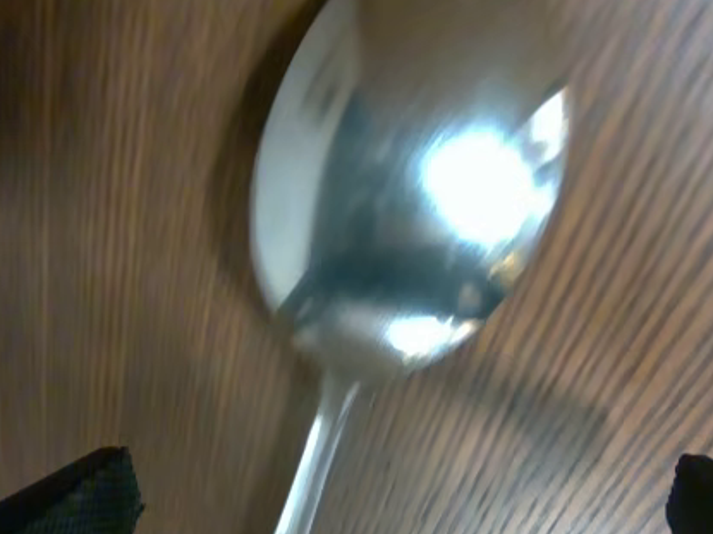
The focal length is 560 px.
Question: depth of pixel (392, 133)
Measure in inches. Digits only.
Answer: 3.3

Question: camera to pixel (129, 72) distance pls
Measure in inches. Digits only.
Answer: 3.4

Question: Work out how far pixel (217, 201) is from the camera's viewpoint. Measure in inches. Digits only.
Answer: 3.7

